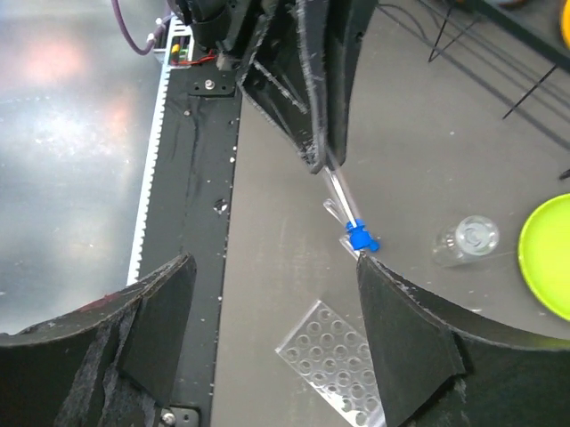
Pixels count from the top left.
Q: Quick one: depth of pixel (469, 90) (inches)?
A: 18.1 inches
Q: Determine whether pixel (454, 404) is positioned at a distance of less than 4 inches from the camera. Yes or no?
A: yes
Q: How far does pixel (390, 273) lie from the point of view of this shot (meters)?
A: 0.121 meters
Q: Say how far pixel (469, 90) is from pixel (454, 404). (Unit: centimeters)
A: 48.9 centimeters
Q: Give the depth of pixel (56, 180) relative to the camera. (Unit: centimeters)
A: 50.3 centimeters
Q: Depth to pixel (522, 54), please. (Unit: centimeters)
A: 45.4 centimeters
